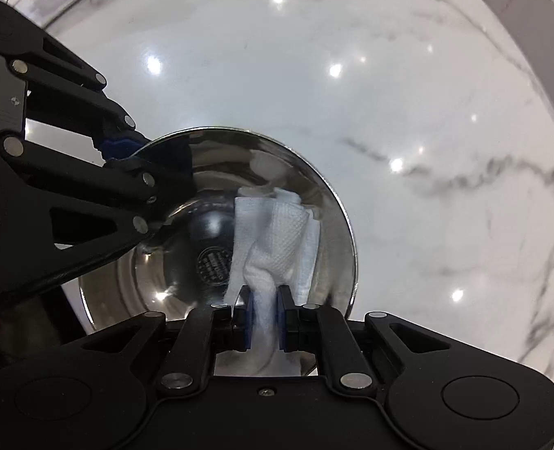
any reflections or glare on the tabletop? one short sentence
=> Yes, several small bright spots from lights reflect off the glossy surface.
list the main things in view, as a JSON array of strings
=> ["metal bowl", "cloth", "black gripper", "marble-patterned surface"]
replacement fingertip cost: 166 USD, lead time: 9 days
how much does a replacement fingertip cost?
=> A replacement fingertip costs 166 USD.
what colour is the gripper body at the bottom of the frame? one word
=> Black
How far back from the lens is the folded white cloth at 273,239?
=> Around 14.0 centimeters.
